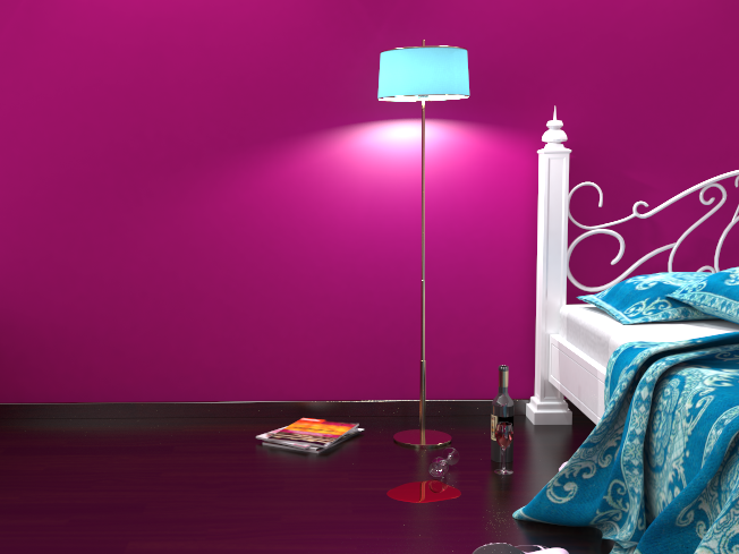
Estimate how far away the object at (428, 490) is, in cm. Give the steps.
Endpoints: (388, 495), (457, 488)
Real size: about 20.2 cm
Apparent size = sqrt((457 - 388)^2 + (495 - 488)^2) = 69 px
Focal length: about 1010 px
Depth = focal length * real size / apparent size = 1010 * 20.2 / 69 = 295.7 cm
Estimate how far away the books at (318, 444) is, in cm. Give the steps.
Endpoints: (263, 444), (363, 430)
Real size: about 35.7 cm
Apparent size = sqrt((363 - 263)^2 + (444 - 430)^2) = 101 px
Depth = focal length * real size / apparent size = 1010 * 35.7 / 101 = 357.0 cm
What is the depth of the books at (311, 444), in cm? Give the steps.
Endpoints: (256, 437), (350, 437)
Real size: about 32.7 cm
Apparent size = 350 - 256 = 94 px
Depth = focal length * real size / apparent size = 1010 * 32.7 / 94 = 351.4 cm
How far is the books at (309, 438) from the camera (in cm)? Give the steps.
Endpoints: (256, 436), (361, 431)
Real size: about 37.0 cm
Apparent size = sqrt((361 - 256)^2 + (436 - 431)^2) = 105 px
Depth = focal length * real size / apparent size = 1010 * 37.0 / 105 = 355.9 cm
